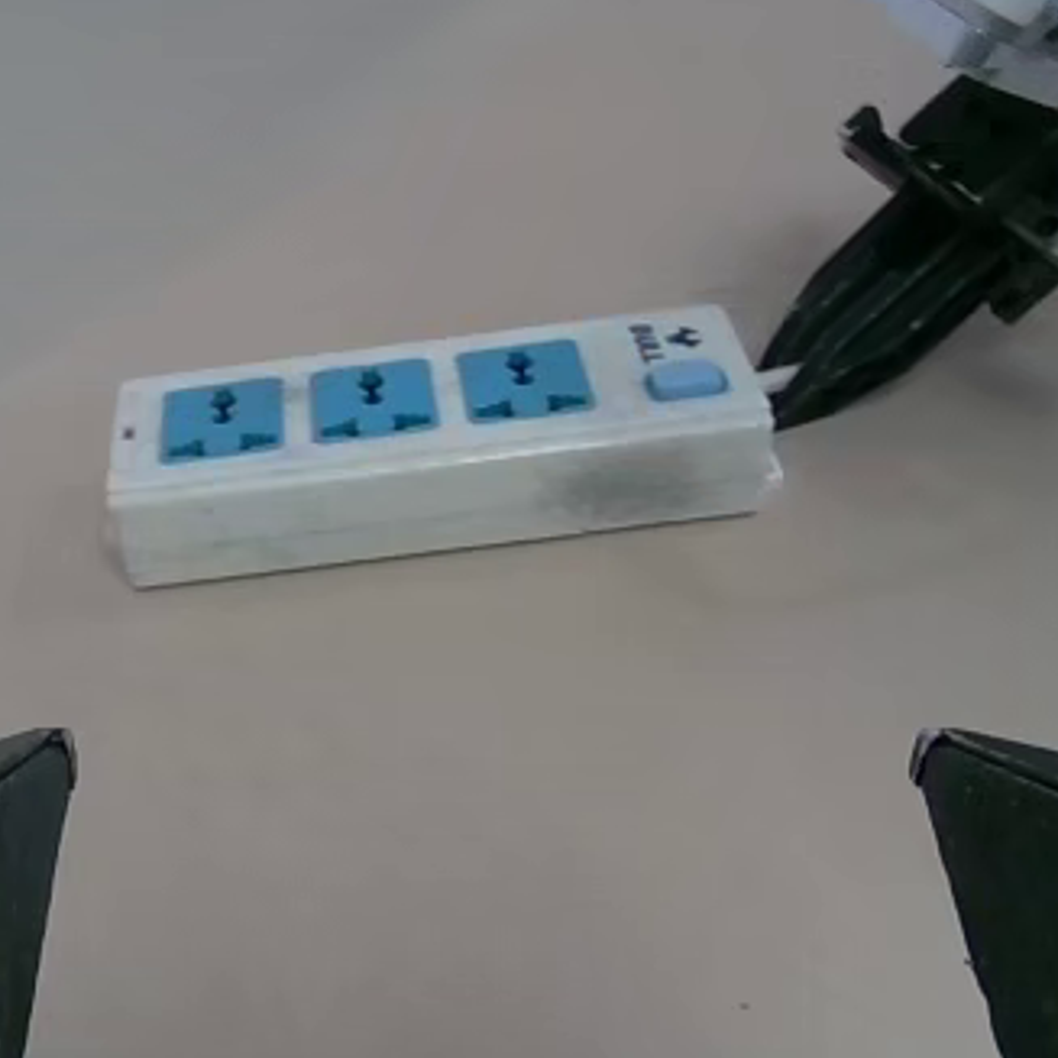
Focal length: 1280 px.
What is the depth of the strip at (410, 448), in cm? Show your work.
Actual span ≈ 16.7 cm
Endpoints: (106, 487), (768, 404)
Apparent span = √((768 - 106)² + (487 - 404)²) = 667 px
Depth = focal length × actual span / apparent span = 1280 × 16.7 / 667 = 32.0 cm
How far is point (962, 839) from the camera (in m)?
0.097
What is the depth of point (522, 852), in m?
0.281
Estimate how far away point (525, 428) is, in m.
0.323
